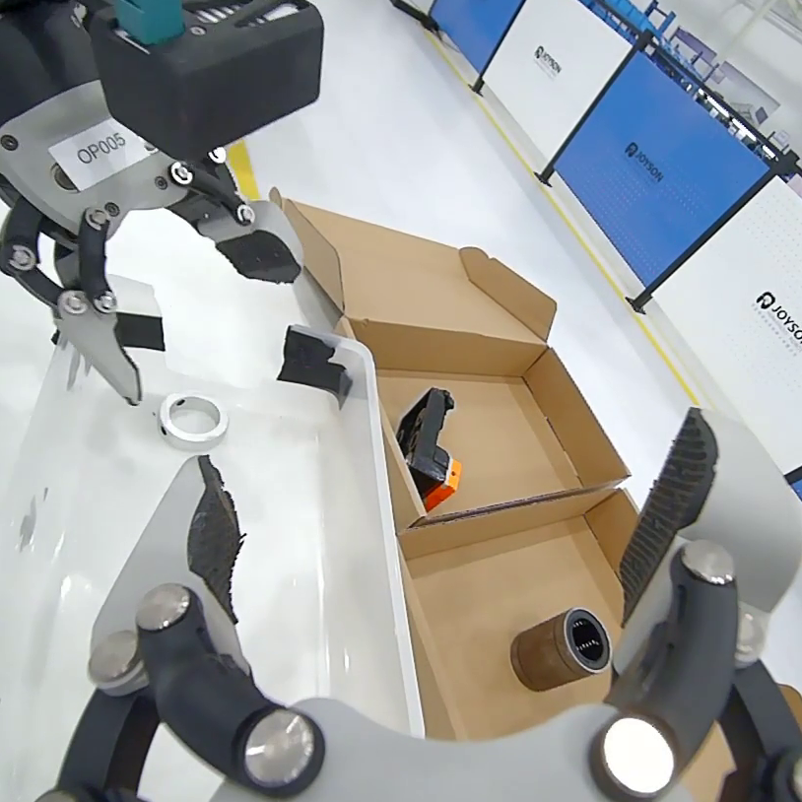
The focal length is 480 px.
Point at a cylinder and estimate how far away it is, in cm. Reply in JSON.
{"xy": [568, 647], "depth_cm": 36.1}
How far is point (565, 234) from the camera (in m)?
3.072
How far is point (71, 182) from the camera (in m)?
0.183
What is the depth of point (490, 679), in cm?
38.5
